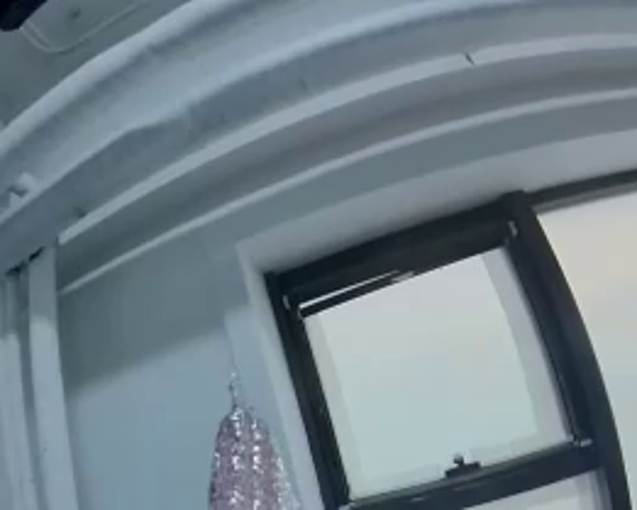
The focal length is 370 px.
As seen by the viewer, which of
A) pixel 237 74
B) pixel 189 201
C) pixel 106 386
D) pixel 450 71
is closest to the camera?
pixel 237 74

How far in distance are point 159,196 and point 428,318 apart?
0.982 m

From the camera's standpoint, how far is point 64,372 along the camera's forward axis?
107.4 centimetres

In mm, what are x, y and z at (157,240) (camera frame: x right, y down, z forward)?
(-539, -72, 1217)

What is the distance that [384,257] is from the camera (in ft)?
4.345

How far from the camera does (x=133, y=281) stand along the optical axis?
1170mm

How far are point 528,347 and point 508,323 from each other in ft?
0.342

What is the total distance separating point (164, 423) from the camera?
93.2cm

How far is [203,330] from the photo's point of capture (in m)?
1.037

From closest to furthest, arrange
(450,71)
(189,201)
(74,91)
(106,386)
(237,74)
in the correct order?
(74,91), (237,74), (106,386), (450,71), (189,201)

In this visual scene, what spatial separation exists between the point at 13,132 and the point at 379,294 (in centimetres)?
119.0

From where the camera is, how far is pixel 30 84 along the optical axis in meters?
1.548

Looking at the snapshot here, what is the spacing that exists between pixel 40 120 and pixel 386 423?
1.308m

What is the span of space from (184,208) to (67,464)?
2.954ft

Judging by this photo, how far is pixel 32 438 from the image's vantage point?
770 millimetres

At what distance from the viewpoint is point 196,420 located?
0.920 meters

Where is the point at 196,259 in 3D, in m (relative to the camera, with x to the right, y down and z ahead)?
(-0.381, 0.003, 1.150)

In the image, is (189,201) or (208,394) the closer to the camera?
(208,394)

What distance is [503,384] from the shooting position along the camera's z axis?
3.715ft

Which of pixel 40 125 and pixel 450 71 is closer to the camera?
pixel 40 125

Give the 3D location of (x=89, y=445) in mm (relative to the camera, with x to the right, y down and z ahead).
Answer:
(-753, 578, 937)

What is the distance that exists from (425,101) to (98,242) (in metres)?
1.186
